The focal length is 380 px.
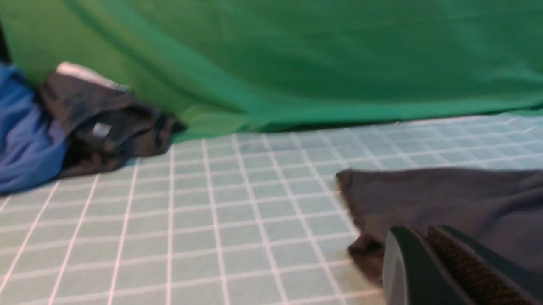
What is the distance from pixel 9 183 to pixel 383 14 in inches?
21.41

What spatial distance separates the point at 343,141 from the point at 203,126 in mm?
224

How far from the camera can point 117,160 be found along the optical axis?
52.4 cm

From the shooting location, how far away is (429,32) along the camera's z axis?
1.934ft

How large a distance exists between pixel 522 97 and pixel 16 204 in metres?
0.819

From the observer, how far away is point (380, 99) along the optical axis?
64.6 centimetres

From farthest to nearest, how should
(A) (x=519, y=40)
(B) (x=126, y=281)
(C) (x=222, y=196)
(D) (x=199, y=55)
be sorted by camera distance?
(A) (x=519, y=40) > (D) (x=199, y=55) > (C) (x=222, y=196) > (B) (x=126, y=281)

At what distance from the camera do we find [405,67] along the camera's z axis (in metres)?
0.619

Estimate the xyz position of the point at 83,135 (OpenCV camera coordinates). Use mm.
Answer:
(-243, -28, 494)

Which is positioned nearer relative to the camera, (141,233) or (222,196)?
(141,233)

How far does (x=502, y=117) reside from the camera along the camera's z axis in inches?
27.42

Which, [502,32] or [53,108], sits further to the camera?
[502,32]

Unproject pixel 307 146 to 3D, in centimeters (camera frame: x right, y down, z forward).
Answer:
(5.3, -1.6, 59.0)

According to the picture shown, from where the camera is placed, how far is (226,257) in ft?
1.222

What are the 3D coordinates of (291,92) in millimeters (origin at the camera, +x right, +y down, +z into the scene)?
(29, -103, 610)

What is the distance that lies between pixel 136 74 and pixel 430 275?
21.18 inches

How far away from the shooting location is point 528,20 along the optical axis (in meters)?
0.611

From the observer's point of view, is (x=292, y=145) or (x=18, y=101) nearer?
(x=18, y=101)

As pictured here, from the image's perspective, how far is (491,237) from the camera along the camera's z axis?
1.103 ft

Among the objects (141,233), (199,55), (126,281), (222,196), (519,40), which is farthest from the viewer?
(519,40)

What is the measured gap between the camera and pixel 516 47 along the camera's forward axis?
635mm

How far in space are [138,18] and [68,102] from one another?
13.9cm

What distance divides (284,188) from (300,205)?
0.042 m
